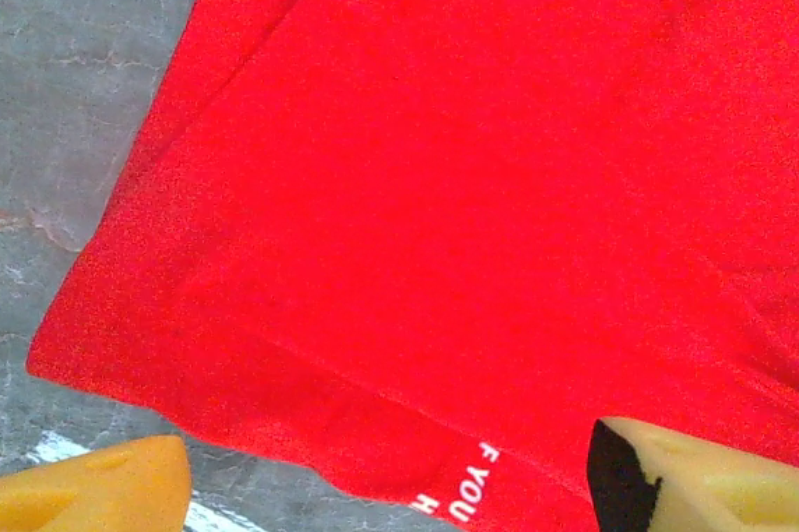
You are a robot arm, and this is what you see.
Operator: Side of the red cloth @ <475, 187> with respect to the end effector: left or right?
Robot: Right.
